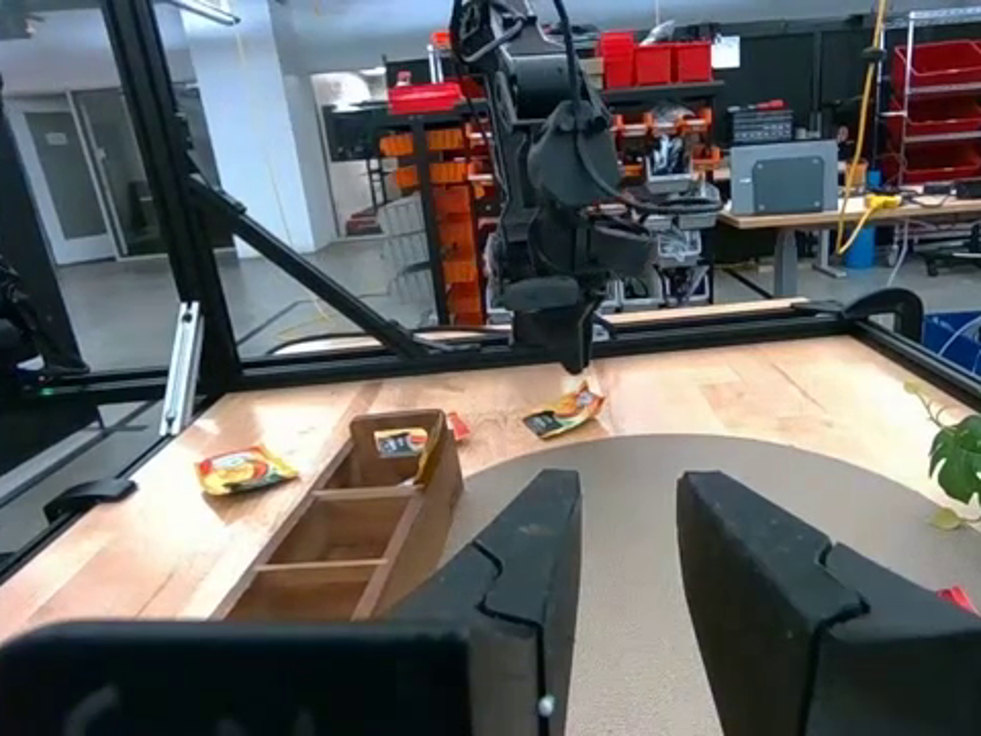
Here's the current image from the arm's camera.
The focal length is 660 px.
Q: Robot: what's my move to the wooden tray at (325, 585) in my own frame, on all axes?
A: left 13.4 centimeters / down 16.6 centimeters / forward 18.3 centimeters
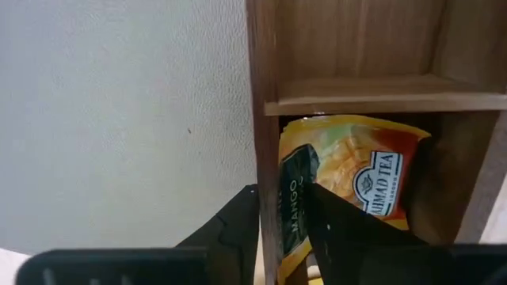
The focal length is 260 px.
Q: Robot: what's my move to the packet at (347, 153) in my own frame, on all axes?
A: right 2.8 centimeters / up 1.6 centimeters / forward 0.3 centimeters
